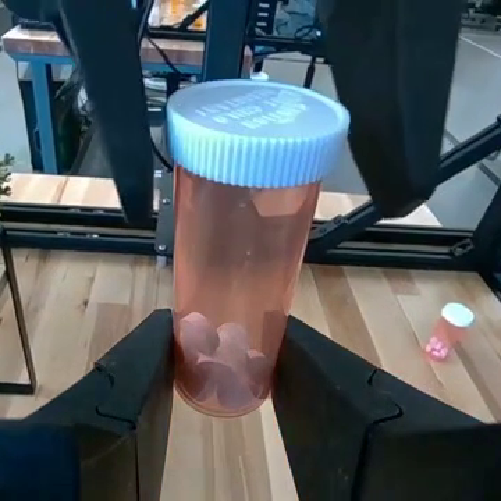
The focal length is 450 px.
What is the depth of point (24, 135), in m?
2.621
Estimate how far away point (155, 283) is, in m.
0.540
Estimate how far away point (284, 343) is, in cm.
9.0
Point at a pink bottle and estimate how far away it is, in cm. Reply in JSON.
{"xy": [242, 251], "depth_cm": 7.5}
